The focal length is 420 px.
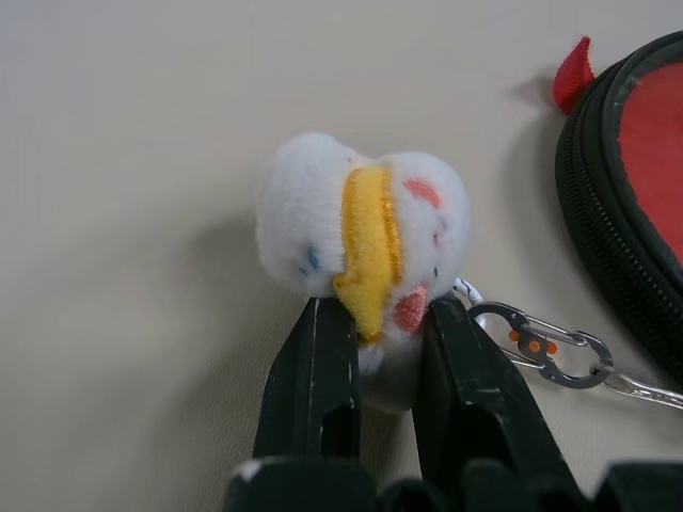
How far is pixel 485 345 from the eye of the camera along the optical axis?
0.070 meters

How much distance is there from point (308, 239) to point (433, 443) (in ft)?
0.132

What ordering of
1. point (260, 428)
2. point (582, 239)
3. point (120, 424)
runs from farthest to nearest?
point (582, 239) > point (120, 424) > point (260, 428)

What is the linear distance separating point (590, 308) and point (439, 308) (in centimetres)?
6.9

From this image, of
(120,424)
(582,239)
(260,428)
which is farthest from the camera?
(582,239)

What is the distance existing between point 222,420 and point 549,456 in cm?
6.6

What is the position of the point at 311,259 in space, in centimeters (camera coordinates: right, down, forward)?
(-0.6, 0.1, 7.6)

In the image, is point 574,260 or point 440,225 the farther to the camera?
point 574,260

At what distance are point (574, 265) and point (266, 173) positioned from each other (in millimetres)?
99

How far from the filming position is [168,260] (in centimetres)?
11.0

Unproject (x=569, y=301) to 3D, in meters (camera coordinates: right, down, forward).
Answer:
(0.064, 0.013, 0.121)

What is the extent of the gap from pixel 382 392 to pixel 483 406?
24 mm

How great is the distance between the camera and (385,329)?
7.5cm

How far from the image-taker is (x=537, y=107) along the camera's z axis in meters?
0.166

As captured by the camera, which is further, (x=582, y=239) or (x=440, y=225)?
(x=582, y=239)

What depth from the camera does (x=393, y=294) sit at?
0.074 m

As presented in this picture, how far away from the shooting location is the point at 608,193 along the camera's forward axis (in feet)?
0.393

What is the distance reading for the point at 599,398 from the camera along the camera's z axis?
0.108 metres

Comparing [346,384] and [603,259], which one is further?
[603,259]

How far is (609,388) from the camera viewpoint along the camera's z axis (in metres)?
0.109

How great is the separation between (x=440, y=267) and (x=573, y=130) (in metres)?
0.098

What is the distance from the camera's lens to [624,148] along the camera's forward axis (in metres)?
0.149

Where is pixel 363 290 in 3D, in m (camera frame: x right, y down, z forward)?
(0.003, 0.006, 0.073)
